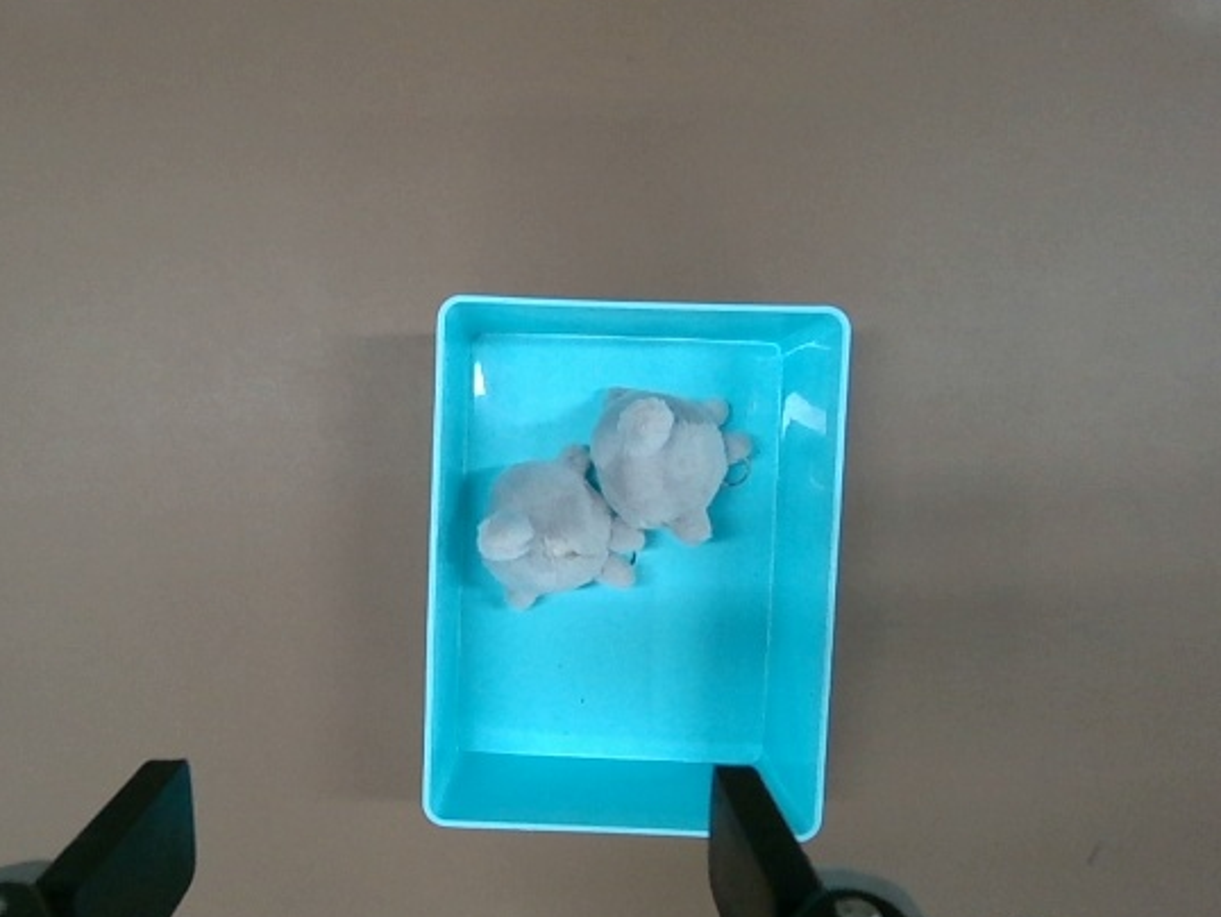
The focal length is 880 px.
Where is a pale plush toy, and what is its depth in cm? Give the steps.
Location: (552, 536)
Endpoints: (533, 462), (575, 587)
Size in the image = √((575 − 533)² + (587 − 462)²) = 132 px
Actual size ≈ 8.6 cm
Distance = focal length × actual size ÷ size in the image = 880 × 8.6 ÷ 132 = 57.3 cm
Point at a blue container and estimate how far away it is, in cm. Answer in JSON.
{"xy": [586, 711], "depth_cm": 63.2}
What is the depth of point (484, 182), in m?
0.61
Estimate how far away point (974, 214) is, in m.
0.61
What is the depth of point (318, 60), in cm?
61.3
